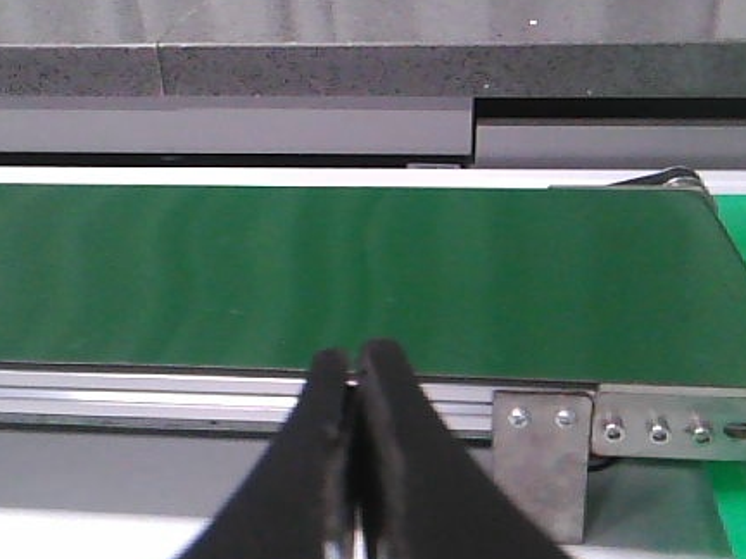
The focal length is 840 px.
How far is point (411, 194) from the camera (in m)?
0.423
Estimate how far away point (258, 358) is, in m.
0.311
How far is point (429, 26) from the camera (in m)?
0.614
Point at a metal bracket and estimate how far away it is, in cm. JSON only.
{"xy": [539, 427], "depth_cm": 29.0}
